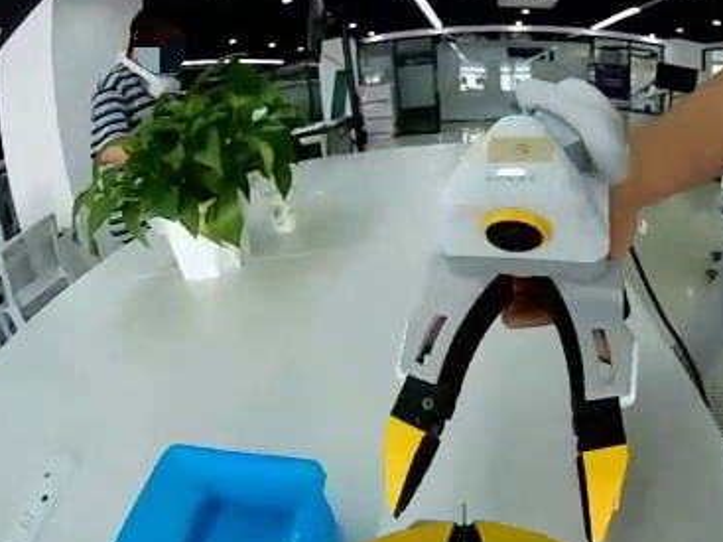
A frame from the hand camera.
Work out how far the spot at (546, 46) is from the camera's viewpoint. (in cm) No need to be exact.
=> Roughly 501 cm.
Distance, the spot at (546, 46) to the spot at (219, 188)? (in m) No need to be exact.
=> They're about 6.11 m apart.
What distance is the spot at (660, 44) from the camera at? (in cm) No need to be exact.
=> About 428 cm.
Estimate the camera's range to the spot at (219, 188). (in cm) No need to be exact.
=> It's roughly 57 cm from the lens.
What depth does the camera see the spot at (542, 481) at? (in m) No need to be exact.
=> That's 0.22 m.
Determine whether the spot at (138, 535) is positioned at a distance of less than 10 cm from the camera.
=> no
